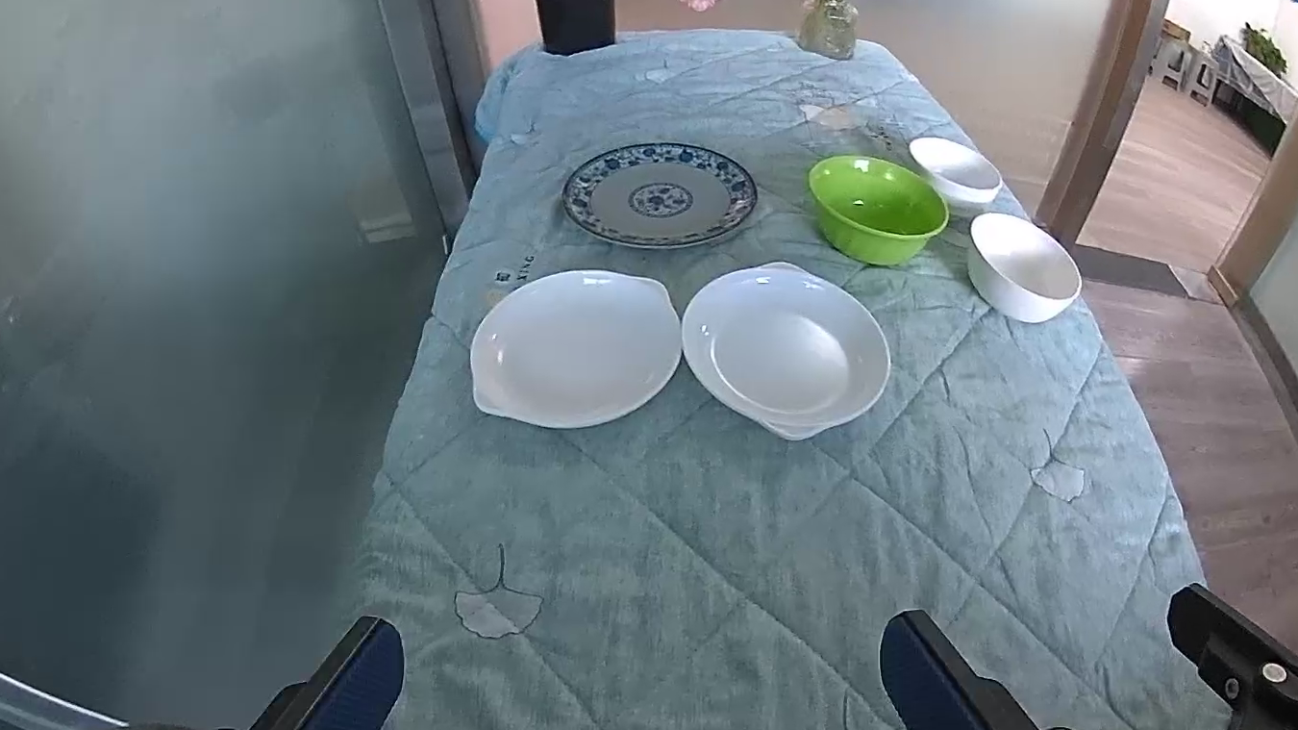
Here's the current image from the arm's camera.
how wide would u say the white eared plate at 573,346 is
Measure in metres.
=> 0.157 m
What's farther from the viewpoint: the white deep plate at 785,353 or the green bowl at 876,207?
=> The green bowl
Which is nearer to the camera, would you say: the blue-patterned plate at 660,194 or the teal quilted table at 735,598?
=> The teal quilted table
